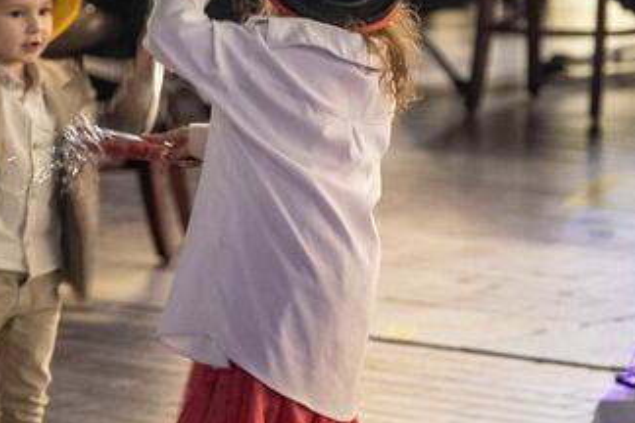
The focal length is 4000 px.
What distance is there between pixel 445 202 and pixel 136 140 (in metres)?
6.16

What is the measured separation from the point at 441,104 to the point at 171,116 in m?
3.77

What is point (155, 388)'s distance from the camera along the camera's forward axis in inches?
379

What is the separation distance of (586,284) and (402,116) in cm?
412

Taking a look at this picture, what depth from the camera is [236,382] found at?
6.39 meters

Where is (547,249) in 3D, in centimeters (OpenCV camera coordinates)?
(69, 11, 1191)

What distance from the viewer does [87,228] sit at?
24.9 ft

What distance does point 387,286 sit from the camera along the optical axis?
442 inches

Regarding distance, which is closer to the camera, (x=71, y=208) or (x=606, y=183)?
(x=71, y=208)

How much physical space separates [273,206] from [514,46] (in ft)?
38.8

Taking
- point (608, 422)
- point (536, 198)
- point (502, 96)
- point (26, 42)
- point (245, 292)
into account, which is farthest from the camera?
point (502, 96)

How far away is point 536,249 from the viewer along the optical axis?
39.1ft

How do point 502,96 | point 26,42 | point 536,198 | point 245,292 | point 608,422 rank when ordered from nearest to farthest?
point 608,422 → point 245,292 → point 26,42 → point 536,198 → point 502,96

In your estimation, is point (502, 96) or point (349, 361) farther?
point (502, 96)

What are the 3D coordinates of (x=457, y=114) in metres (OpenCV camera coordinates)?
(0.54, -0.37, 15.44)

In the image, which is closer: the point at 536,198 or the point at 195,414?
the point at 195,414

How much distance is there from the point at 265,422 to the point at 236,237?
30 cm

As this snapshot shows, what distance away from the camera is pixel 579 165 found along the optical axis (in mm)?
13872

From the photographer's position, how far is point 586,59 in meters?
17.0

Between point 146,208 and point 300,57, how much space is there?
553 centimetres

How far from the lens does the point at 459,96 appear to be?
633 inches

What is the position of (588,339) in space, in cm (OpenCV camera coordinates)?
(70, 33, 1032)

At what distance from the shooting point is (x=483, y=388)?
962cm
